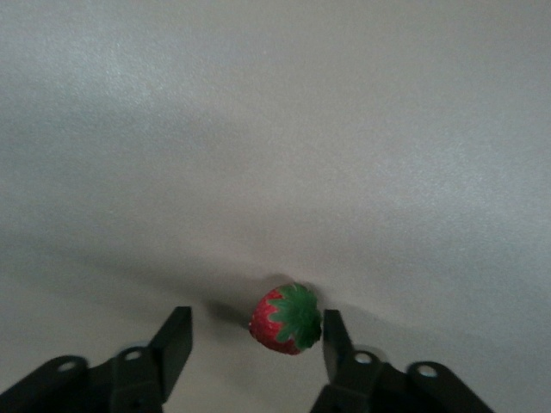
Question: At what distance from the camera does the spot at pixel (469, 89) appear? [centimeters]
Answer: I'd say 15 cm.

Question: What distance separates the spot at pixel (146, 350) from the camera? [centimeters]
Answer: Maybe 12 cm.

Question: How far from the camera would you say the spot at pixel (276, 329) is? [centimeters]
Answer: Depth: 14 cm.

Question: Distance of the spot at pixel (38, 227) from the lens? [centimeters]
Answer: 16 cm from the camera.

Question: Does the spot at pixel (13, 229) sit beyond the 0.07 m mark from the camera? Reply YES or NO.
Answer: YES

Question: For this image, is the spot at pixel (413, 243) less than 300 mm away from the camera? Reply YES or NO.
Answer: YES

